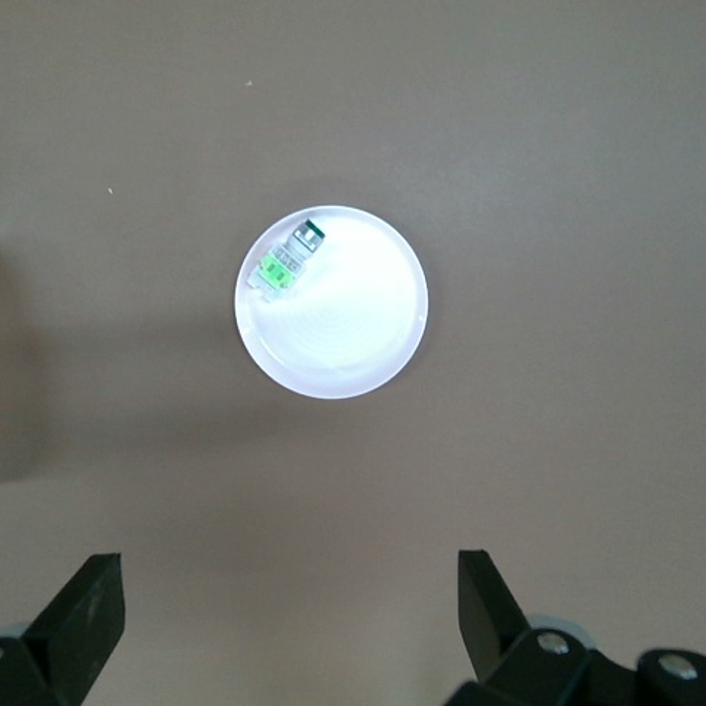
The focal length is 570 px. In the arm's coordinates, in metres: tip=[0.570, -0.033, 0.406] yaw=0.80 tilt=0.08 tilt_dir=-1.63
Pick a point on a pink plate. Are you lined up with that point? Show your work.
Pink plate: pixel (353, 346)
Spot straight below the gripper: (339, 345)
Offset right in the image ≈ 0.015 m
Offset up in the image ≈ -0.001 m
Image right, in the arm's axes = (cos(yaw), sin(yaw)) = (cos(0.80), sin(0.80)) = (0.697, 0.717)
Image up, in the arm's axes = (-sin(yaw), cos(yaw)) = (-0.717, 0.697)
Move = offset right × image right + offset up × image up = 0.015 × (0.697, 0.717) + (-0.001) × (-0.717, 0.697) = (0.011, 0.010) m
New position = tip + move = (0.570, -0.033) + (0.011, 0.010) = (0.581, -0.023) m
Distance to move = √(0.011² + 0.010²) = 0.015 m
Lined up (within 0.02 m)? 0.015 < 0.02, so yes
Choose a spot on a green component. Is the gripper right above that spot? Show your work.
Green component: pixel (290, 258)
Spot straight below the gripper: (339, 345)
Offset right in the image ≈ -0.042 m
Offset up in the image ≈ 0.086 m
Image right, in the arm's axes = (cos(yaw), sin(yaw)) = (cos(0.80), sin(0.80)) = (0.697, 0.717)
Image up, in the arm's axes = (-sin(yaw), cos(yaw)) = (-0.717, 0.697)
Move = offset right × image right + offset up × image up = -0.042 × (0.697, 0.717) + 0.086 × (-0.717, 0.697) = (-0.091, 0.030) m
New position = tip + move = (0.570, -0.033) + (-0.091, 0.030) = (0.479, -0.003) m
Distance to move = √((-0.091)² + 0.030²) = 0.096 m
Lined up (within 0.02 m)? 0.096 ≥ 0.02, so no
